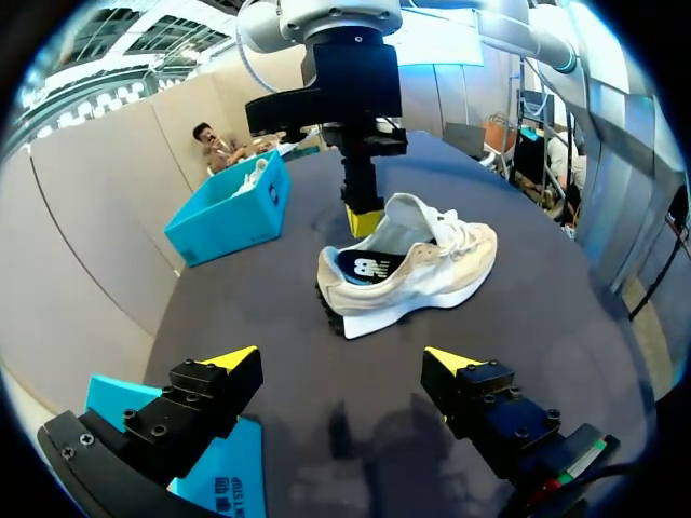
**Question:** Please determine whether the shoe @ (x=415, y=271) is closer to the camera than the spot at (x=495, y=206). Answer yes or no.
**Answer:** Yes

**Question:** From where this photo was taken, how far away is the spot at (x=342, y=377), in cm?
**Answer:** Somewhere near 26.8 centimetres.

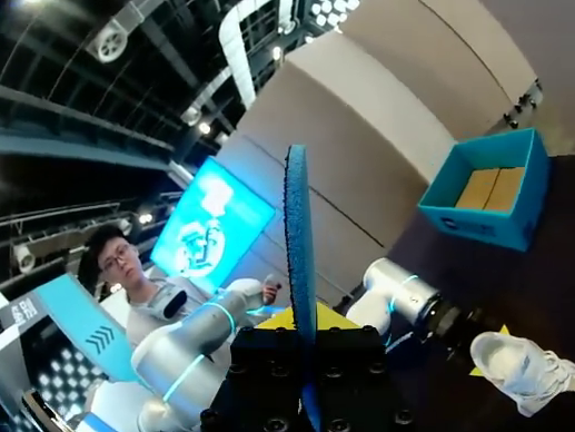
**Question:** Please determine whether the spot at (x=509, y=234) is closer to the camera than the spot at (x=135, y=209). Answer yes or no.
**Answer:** Yes

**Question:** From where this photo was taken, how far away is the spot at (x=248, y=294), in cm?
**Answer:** Somewhere near 65.0 centimetres.

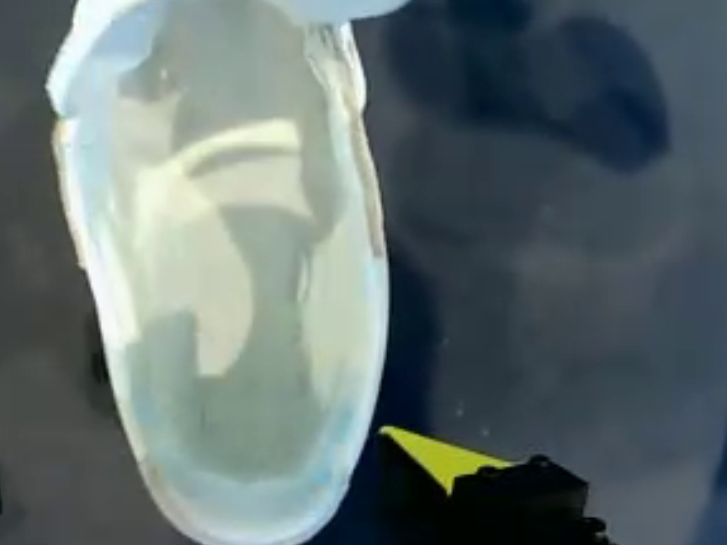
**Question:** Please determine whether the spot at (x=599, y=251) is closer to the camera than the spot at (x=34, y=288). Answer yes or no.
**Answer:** No

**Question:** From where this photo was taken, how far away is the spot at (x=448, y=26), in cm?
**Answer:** Somewhere near 25.7 centimetres.

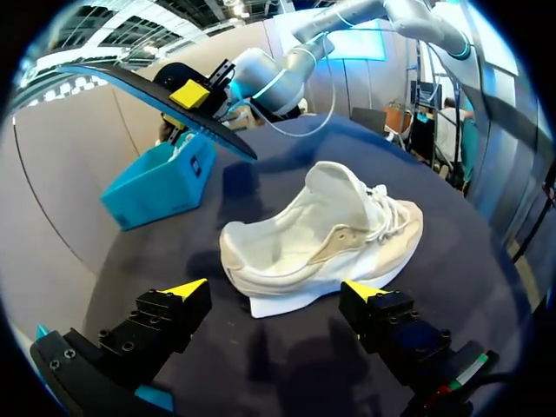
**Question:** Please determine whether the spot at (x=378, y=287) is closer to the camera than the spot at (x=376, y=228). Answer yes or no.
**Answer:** No

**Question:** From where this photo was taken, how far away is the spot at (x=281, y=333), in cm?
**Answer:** Somewhere near 19.0 centimetres.

